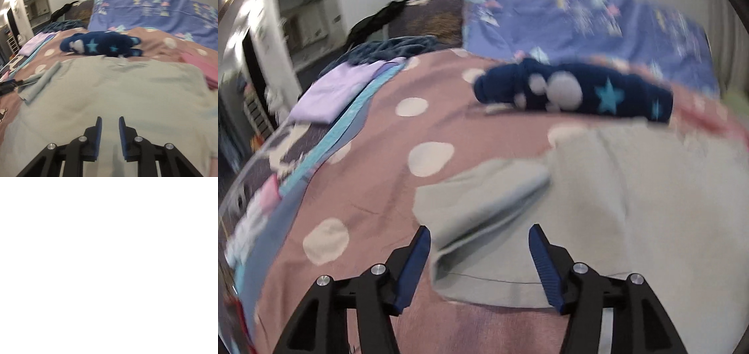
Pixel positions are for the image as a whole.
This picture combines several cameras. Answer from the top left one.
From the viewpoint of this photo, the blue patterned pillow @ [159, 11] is 24.5 inches away.
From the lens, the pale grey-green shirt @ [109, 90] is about 8.4 inches away.
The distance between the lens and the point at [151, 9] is 25.2 inches.
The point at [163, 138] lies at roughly 4.9 inches from the camera.
